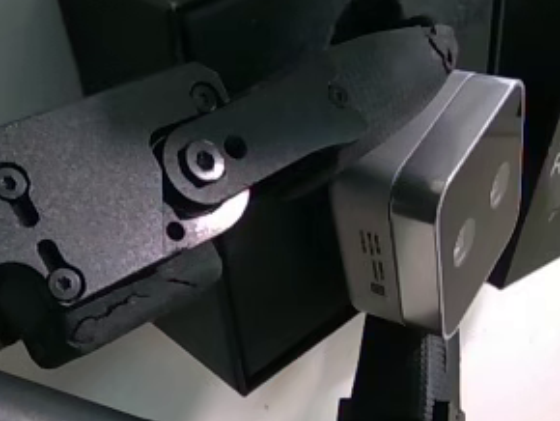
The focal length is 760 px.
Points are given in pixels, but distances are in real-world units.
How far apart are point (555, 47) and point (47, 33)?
143 millimetres

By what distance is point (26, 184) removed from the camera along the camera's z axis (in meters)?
0.08

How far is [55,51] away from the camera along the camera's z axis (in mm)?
151

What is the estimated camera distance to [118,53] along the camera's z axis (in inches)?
5.44

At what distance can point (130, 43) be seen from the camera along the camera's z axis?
13.4 centimetres

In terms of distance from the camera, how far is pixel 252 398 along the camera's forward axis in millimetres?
249

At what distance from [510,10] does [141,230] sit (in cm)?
17.1

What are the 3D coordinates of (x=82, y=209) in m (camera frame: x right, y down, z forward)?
(-0.022, 0.000, 0.085)

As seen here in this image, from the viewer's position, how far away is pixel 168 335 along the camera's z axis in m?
0.18

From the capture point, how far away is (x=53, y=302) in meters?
0.08

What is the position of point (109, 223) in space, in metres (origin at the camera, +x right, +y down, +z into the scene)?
(-0.020, 0.002, 0.087)

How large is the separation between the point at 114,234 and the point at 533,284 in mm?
340

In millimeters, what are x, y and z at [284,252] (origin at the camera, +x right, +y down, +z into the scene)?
(1, 9, 161)

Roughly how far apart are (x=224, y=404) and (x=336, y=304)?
3.30 inches

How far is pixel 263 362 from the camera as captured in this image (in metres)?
0.17

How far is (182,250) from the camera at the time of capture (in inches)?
3.73

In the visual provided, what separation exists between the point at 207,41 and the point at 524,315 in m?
0.32
